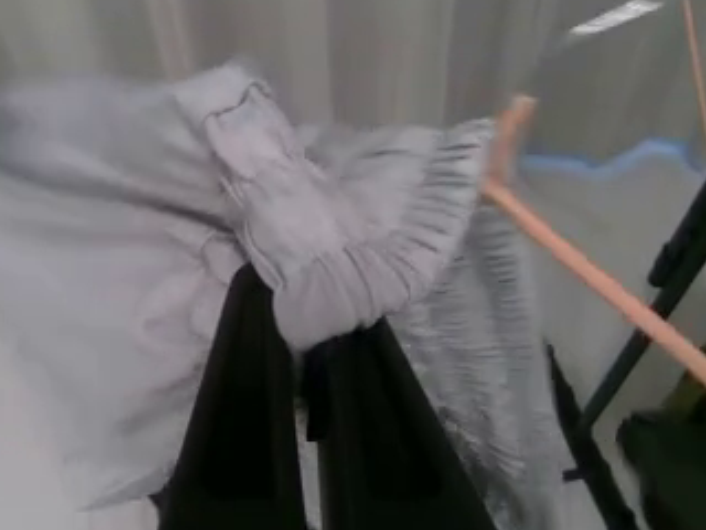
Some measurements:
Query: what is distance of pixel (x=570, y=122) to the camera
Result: Around 157.5 centimeters.
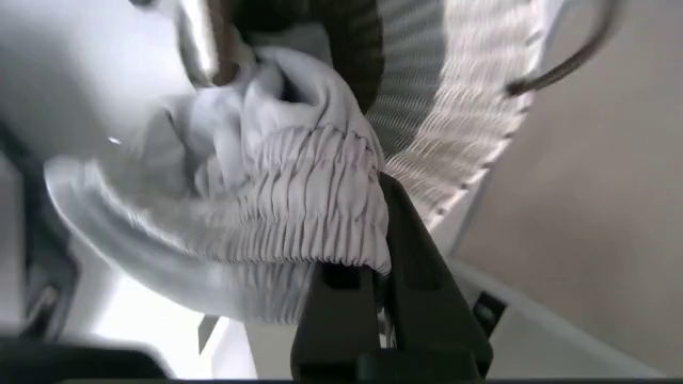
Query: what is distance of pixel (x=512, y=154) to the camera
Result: Around 91.3 centimeters.
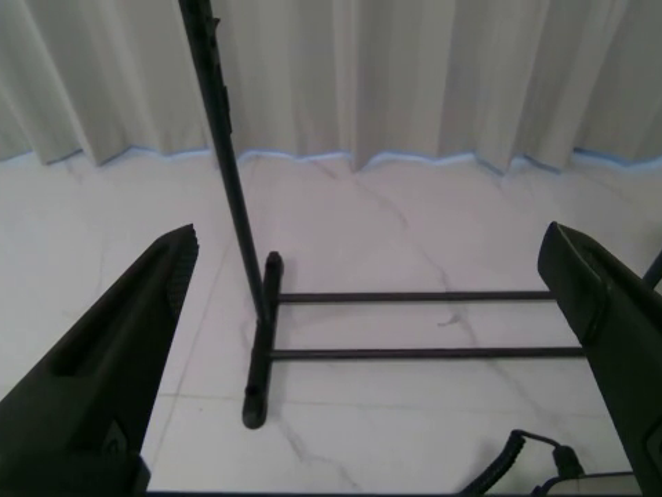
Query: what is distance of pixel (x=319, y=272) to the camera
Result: Around 104.7 centimeters.
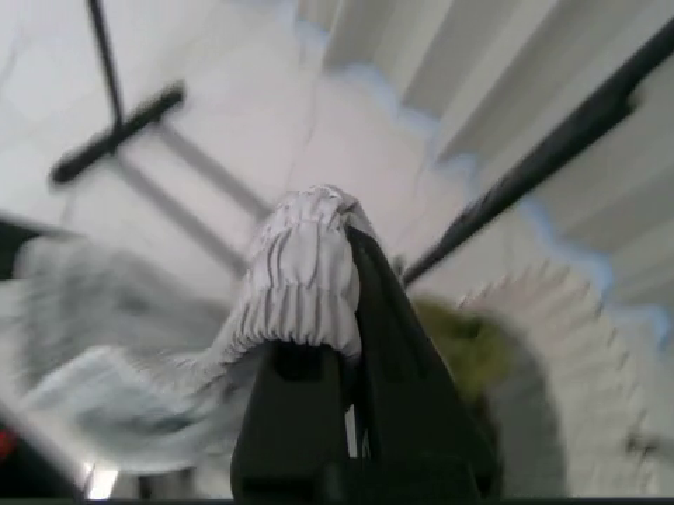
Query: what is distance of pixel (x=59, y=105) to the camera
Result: Around 105.5 centimeters.
